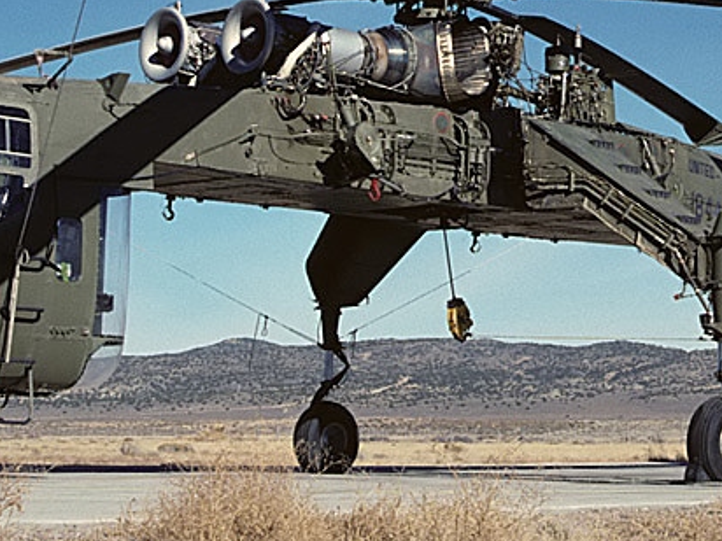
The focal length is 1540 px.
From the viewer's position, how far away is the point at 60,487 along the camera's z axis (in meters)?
16.3

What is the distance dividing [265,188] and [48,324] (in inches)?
111

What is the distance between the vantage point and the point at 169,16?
55.2 feet

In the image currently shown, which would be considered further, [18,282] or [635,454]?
[635,454]

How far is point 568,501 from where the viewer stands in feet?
49.3

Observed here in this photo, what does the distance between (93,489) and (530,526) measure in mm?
6279

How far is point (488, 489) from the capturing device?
12.0 metres

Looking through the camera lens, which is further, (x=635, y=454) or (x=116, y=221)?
(x=635, y=454)

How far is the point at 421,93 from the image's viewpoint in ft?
60.1

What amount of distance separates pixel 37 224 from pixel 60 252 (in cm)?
39

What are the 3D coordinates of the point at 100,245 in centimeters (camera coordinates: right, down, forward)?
(-279, -28, 1702)

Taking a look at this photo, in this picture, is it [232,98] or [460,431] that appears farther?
[460,431]

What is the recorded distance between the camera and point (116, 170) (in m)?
16.8

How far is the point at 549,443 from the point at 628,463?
2104 cm

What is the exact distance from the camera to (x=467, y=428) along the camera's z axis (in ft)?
244

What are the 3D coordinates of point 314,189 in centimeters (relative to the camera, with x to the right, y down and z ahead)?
(-52, -93, 1771)

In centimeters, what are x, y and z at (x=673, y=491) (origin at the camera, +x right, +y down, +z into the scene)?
(350, 248, 1715)

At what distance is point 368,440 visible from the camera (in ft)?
186

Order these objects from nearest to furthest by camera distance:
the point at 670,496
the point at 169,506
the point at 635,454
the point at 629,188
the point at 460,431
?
the point at 169,506 → the point at 670,496 → the point at 629,188 → the point at 635,454 → the point at 460,431

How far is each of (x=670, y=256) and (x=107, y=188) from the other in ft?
23.6

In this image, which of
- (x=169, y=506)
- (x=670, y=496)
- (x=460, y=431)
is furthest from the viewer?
(x=460, y=431)

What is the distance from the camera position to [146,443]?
41212mm

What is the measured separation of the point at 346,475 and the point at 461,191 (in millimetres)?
3950
